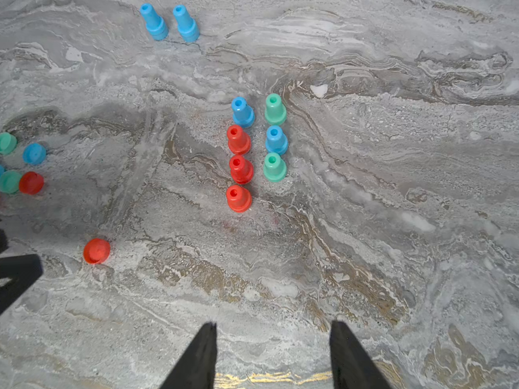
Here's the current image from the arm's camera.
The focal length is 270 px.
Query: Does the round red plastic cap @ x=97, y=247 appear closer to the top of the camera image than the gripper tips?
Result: yes
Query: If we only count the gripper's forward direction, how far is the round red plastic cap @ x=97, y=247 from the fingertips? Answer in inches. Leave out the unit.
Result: 6.9
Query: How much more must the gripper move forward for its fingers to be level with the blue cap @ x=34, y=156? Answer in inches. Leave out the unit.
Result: 10.0
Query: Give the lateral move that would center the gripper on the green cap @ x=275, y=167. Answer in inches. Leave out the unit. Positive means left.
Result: 0.1
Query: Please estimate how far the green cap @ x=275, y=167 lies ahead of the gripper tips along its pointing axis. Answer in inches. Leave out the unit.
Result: 7.5
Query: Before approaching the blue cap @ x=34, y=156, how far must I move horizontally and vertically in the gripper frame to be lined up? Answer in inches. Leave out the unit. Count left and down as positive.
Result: 12.2, 1.3
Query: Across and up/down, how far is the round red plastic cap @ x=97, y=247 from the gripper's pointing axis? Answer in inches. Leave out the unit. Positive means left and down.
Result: 7.9, 4.0
